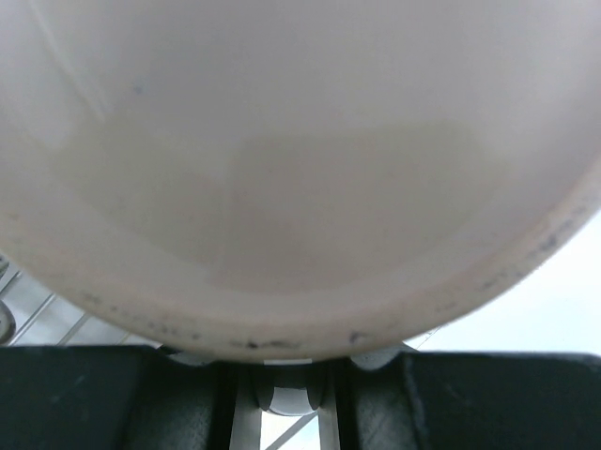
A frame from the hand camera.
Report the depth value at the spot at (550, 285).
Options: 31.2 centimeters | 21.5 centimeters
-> 21.5 centimeters
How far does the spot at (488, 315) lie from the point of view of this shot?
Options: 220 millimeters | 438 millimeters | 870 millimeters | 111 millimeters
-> 220 millimeters
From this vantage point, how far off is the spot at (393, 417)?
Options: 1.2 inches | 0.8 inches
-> 1.2 inches
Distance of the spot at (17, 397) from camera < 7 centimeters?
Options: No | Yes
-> Yes
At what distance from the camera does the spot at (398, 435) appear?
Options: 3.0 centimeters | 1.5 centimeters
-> 3.0 centimeters
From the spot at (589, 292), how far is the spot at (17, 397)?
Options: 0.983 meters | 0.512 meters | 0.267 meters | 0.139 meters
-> 0.267 meters
